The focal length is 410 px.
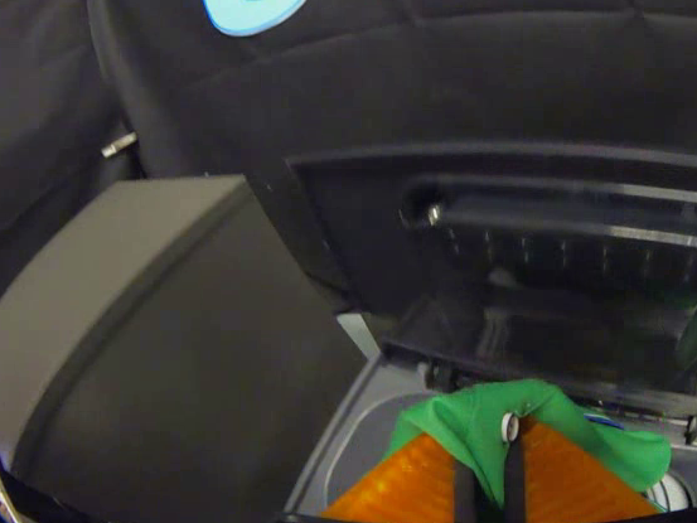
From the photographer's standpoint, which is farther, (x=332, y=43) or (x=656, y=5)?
(x=332, y=43)

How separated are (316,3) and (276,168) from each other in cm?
47.5

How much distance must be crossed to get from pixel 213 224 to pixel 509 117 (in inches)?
21.42

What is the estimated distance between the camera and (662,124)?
465 millimetres

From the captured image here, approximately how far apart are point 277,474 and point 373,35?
736 mm

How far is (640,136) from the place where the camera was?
1.654 ft

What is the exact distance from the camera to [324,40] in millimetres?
658

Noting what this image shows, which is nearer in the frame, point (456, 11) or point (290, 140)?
point (456, 11)

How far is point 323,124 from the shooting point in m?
0.81

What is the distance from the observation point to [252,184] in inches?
42.43

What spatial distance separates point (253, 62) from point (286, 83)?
4.10 inches

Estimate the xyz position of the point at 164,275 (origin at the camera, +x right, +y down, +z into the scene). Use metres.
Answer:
(-0.135, 0.012, 0.267)

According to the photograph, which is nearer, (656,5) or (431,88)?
(656,5)

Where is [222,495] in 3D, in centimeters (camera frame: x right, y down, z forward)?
(-13.9, 23.2, 29.1)

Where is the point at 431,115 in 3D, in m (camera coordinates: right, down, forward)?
(0.136, -0.304, 0.684)

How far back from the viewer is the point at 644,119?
0.48 m

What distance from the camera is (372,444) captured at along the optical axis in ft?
1.17

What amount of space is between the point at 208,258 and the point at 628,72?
621 mm

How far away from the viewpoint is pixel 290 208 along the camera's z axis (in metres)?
1.08

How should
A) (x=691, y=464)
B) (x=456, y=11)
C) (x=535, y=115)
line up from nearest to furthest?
(x=691, y=464), (x=456, y=11), (x=535, y=115)

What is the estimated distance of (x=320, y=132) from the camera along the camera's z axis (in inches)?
32.84

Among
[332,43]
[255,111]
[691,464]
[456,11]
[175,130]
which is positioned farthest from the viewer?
[175,130]

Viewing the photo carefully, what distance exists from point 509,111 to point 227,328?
57.9 centimetres
